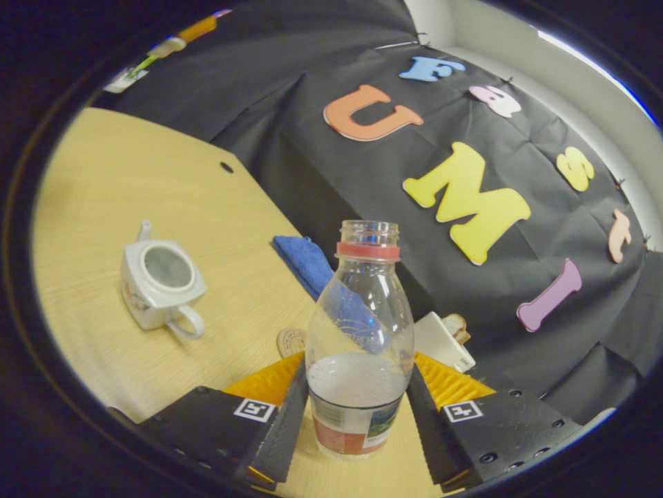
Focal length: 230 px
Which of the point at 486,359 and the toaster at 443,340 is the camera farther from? The point at 486,359
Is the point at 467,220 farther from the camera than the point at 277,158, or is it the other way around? The point at 277,158
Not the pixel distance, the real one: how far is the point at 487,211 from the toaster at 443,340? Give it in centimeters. 47.7 cm
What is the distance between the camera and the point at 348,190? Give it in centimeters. 70.2 cm
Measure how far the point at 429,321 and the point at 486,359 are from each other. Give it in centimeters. 32.4 cm
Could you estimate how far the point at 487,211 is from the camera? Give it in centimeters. 59.0 cm
